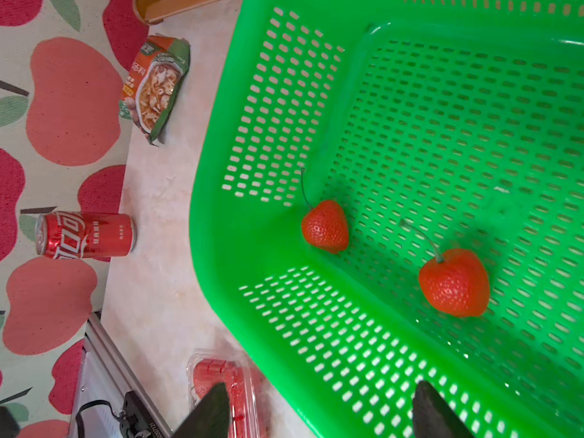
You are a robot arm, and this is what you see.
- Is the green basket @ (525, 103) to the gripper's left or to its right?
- Right.
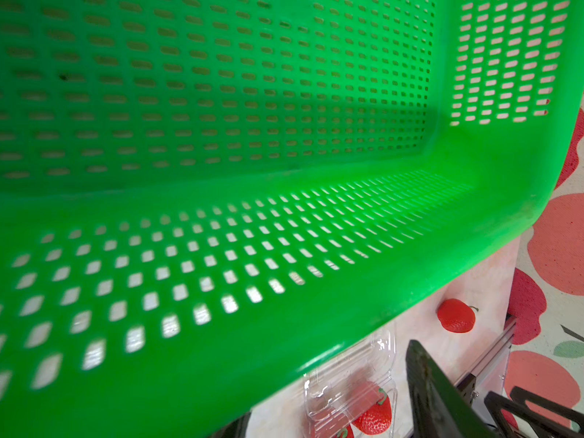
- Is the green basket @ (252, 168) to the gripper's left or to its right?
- Left.
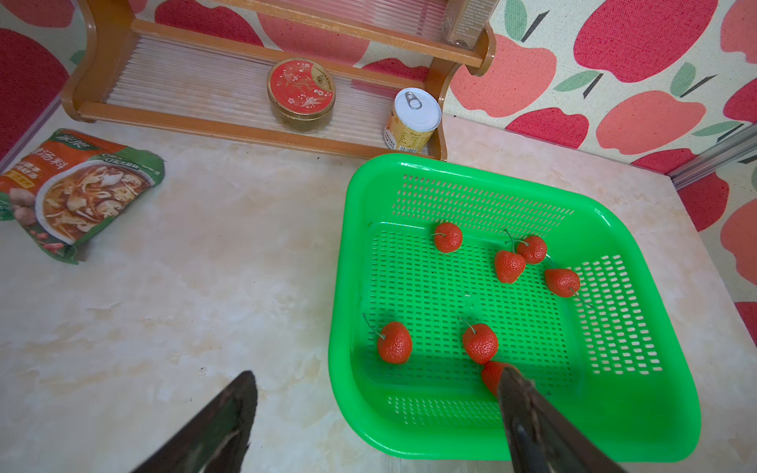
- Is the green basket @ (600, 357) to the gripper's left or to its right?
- Right.
